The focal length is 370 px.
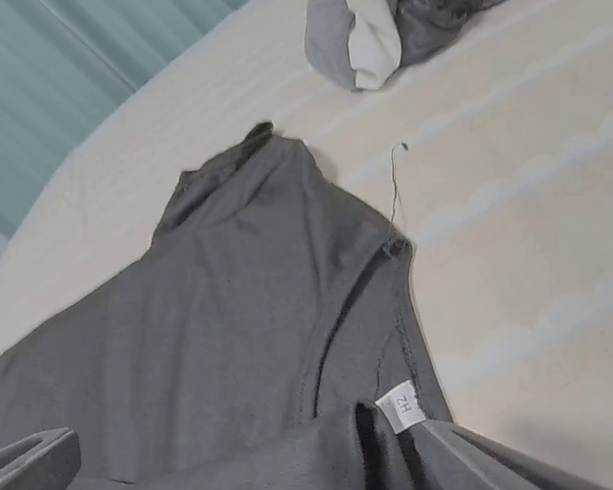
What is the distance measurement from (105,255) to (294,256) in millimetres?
328

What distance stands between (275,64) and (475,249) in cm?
44.0

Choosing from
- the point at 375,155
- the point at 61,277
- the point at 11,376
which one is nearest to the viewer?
the point at 375,155

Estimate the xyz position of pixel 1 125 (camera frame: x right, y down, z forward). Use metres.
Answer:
(-1.593, -0.655, 1.499)

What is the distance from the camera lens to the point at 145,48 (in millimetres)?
1381

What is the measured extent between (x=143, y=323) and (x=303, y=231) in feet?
0.540

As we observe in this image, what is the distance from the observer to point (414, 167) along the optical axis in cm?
23.8

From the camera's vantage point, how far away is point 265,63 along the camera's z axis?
539 millimetres

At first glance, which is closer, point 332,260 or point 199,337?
point 332,260

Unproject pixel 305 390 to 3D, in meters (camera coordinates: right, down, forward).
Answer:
(0.001, 0.073, 0.180)

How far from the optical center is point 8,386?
378 mm

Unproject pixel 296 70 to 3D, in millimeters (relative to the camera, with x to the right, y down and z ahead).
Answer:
(-8, -220, 446)

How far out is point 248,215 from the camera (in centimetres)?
30.0

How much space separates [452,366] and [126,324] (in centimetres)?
27.4

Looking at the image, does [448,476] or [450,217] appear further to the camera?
[450,217]

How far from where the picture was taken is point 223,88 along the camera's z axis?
0.589 metres

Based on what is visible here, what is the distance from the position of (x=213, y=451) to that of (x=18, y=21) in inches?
74.99

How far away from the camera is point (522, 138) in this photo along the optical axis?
20.3cm

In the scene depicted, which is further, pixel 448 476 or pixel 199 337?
pixel 199 337

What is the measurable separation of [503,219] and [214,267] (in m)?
0.203

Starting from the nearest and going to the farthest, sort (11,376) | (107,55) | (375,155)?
1. (375,155)
2. (11,376)
3. (107,55)

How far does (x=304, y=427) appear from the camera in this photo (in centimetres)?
16.2

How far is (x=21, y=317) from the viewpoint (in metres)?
0.517
